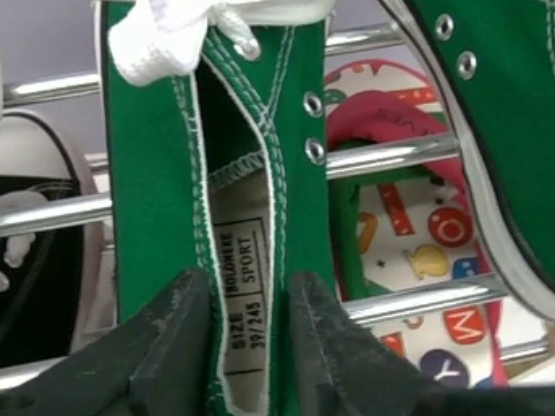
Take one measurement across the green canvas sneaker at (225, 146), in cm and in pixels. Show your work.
Real size ≈ 5.7 cm
Opposite edges: (109, 145), (324, 148)
Size in the image = √((324 − 109)² + (148 − 145)²) = 215 px
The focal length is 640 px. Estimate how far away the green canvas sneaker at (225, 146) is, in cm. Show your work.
Depth = focal length × real size / size in the image = 640 × 5.7 / 215 = 17.0 cm
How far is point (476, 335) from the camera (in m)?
0.331
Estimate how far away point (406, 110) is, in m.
0.342
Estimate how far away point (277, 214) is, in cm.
15.2
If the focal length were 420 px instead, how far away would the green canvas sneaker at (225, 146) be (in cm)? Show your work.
Depth = focal length × real size / size in the image = 420 × 5.7 / 215 = 11.1 cm
